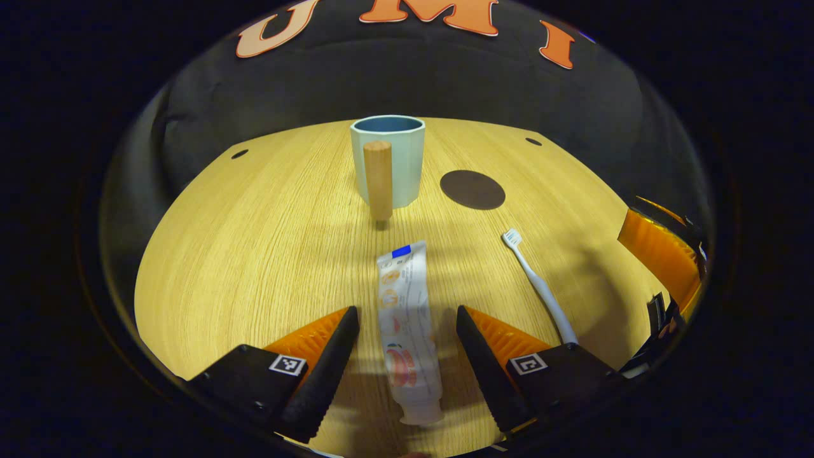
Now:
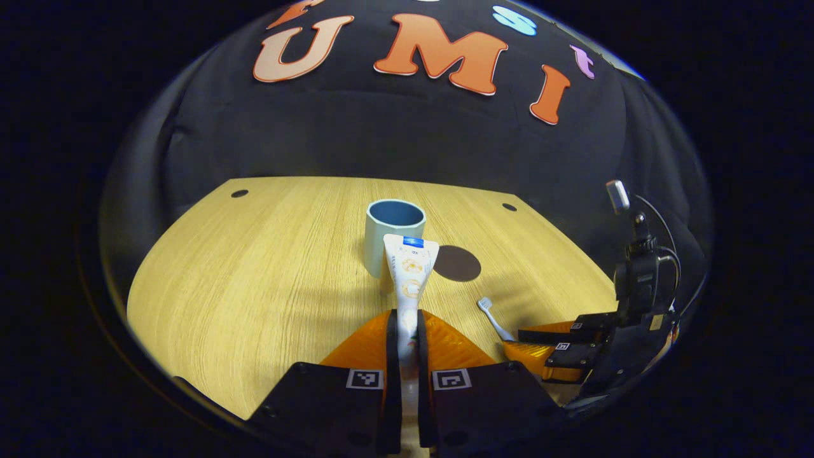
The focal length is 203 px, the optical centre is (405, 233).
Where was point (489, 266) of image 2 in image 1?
[515, 195]
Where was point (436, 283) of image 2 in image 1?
[448, 210]
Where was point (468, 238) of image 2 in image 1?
[488, 166]
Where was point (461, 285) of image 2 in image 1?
[481, 214]
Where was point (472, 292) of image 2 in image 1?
[495, 223]
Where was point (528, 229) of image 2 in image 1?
[556, 165]
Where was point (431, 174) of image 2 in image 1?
[442, 109]
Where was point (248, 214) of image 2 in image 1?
[246, 169]
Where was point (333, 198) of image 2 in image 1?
[333, 139]
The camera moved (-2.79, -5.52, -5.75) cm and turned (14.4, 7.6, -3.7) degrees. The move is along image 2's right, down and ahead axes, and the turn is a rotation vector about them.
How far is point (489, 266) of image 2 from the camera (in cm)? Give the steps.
Match in image 1: (515, 195)
Lens distortion: too large to triangulate
Depth ≈ 35.9 cm
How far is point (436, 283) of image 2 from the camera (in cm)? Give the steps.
Match in image 1: (448, 210)
Lens distortion: too large to triangulate
Depth ≈ 30.7 cm
